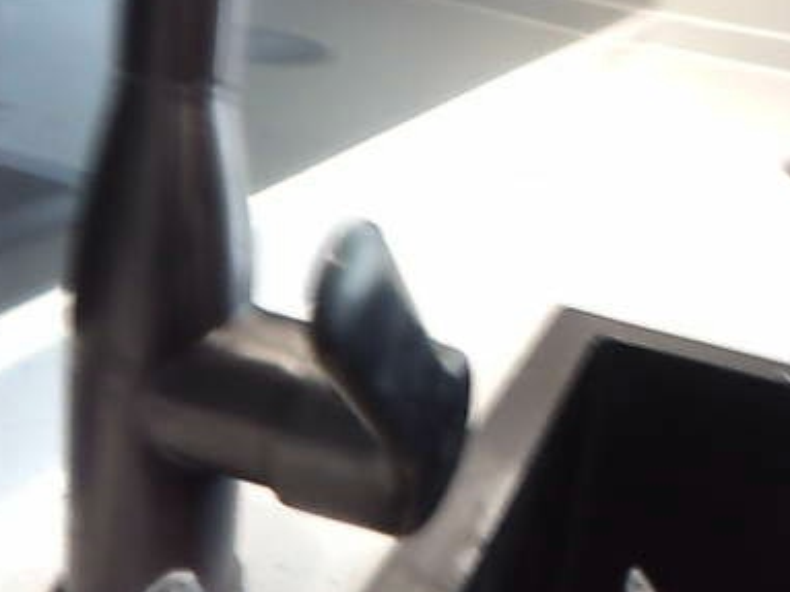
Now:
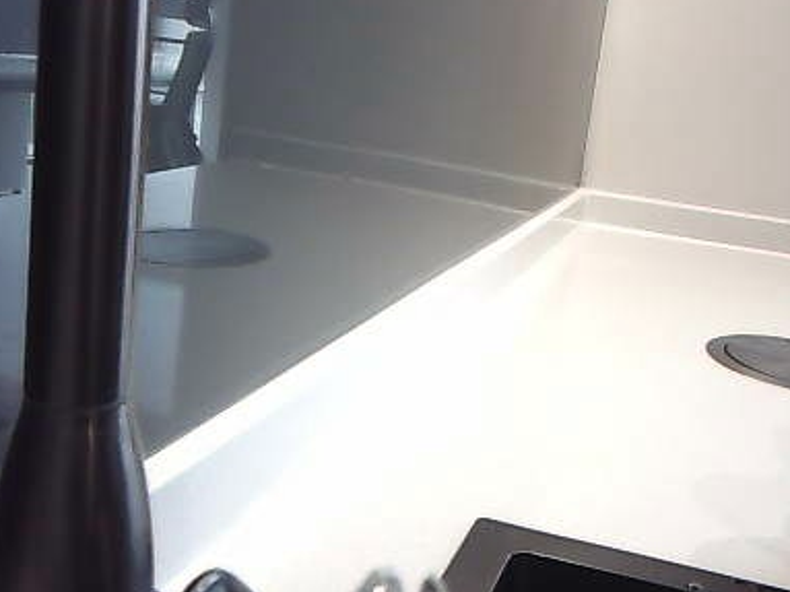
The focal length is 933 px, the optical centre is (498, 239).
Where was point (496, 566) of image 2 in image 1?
[574, 349]
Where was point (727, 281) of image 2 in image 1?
out of view
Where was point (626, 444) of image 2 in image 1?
[704, 249]
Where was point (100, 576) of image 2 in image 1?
[199, 276]
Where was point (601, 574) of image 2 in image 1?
[687, 363]
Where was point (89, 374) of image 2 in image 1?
[185, 42]
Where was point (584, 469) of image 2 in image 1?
[663, 269]
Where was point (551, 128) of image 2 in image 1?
out of view
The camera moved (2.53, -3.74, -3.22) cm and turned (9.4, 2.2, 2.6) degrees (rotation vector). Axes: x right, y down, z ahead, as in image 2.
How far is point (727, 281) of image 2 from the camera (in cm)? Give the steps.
In image 1: out of view, so can't triangulate
Depth by eye: about 113.4 cm
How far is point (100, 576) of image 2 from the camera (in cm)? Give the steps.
In image 1: (199, 276)
Lens distortion: small
Corrected for the turn = (199, 276) rotated by (-9.4, -2.2, -2.6) degrees = (158, 448)
Disparity in y = 448 - 576 = -128 px
Pixels from centre = 448 - 239 = 209 px
Depth = (focal length * move down - pixels from centre * move ahead) / disparity = (933 * (-3.74) - 209 * (-3.22)) / (-128) = (-3489.42 - (-672.98)) / (-128) = -2816.44 / (-128) = 22.0 cm
